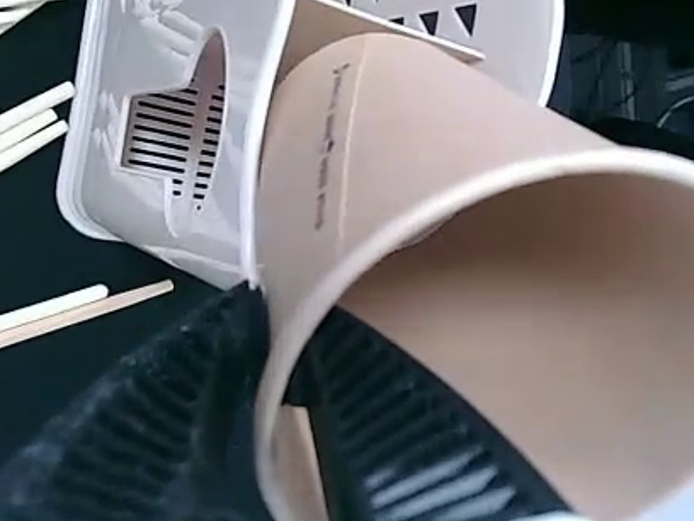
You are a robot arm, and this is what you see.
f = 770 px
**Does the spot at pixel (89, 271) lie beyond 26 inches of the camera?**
Nope

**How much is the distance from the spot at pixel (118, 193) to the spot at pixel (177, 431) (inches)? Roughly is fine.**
6 inches

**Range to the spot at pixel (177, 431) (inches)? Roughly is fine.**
The camera is 4 inches from the spot at pixel (177, 431).

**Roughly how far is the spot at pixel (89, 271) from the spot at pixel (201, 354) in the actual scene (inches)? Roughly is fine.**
Looks like 8 inches.

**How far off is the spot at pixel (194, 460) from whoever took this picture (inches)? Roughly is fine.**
Estimated at 4 inches.

